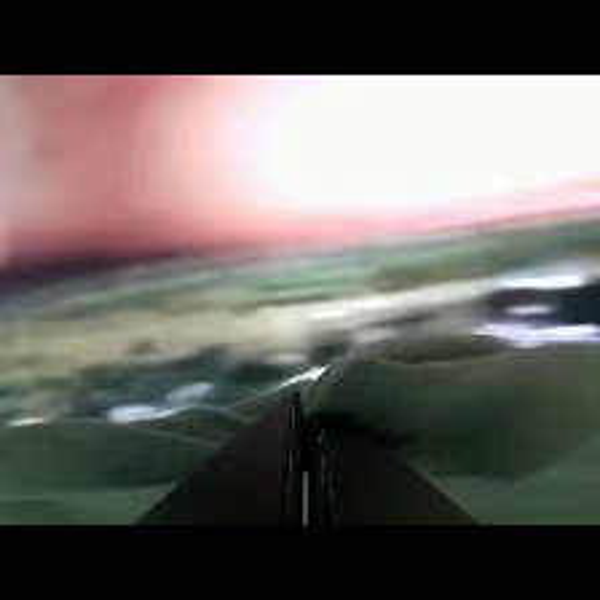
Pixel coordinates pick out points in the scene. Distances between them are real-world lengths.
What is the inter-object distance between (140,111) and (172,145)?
34 mm

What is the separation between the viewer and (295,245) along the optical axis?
1.466 feet

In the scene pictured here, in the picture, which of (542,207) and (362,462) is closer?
(362,462)

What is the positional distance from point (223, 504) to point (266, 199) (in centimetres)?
36.8

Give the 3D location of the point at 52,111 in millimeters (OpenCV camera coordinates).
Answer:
(-152, -161, 448)

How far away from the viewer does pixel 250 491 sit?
0.114 meters

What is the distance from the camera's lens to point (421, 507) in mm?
106

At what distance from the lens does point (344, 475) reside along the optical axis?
0.122m

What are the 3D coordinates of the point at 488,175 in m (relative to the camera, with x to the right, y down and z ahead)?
(0.152, -0.106, 0.412)

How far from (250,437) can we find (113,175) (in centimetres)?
38.4

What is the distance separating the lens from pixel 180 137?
18.17 inches

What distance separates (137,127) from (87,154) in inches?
1.80

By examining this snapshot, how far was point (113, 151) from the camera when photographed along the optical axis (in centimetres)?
46.1

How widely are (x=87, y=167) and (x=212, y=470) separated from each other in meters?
0.399

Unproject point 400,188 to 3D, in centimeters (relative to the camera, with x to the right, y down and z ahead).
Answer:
(9.7, -10.0, 42.8)

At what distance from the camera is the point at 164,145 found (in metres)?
0.466

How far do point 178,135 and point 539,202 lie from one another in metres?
0.260

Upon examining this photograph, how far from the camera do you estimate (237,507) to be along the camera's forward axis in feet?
0.351

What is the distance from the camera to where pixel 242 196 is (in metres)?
0.457
